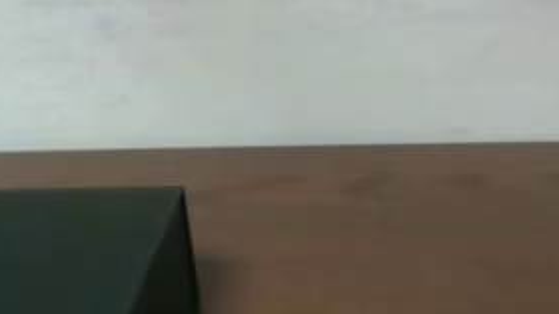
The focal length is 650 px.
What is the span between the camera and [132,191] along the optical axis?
37.1 cm

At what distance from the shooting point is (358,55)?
0.598 m

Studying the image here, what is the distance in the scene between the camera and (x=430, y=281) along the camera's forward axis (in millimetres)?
410

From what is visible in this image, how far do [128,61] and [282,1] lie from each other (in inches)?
6.14

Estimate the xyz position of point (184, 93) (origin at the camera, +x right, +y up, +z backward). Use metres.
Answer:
(-0.091, 0.060, -0.629)

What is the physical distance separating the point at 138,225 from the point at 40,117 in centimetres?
36.9

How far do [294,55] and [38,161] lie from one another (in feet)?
0.874

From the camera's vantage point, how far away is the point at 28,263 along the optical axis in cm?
30.8

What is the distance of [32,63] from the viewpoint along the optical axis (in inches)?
24.92

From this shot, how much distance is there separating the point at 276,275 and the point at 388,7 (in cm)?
27.5

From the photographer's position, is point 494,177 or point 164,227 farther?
point 494,177

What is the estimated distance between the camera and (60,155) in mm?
642

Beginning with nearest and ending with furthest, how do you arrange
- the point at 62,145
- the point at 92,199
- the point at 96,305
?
the point at 96,305
the point at 92,199
the point at 62,145

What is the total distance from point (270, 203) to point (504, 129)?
24.4 cm

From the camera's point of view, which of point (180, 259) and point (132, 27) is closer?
point (180, 259)

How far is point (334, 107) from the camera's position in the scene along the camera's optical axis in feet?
2.035

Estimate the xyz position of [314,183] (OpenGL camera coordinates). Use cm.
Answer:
(2.9, -2.3, -54.8)

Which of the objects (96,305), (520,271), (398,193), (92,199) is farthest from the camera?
(398,193)

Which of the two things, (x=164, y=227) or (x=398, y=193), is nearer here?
(x=164, y=227)

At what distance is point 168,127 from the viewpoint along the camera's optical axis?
2.115 ft

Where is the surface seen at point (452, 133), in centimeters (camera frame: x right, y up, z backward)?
(16.3, 2.2, -62.1)

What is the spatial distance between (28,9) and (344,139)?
318 mm

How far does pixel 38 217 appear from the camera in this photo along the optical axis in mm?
350
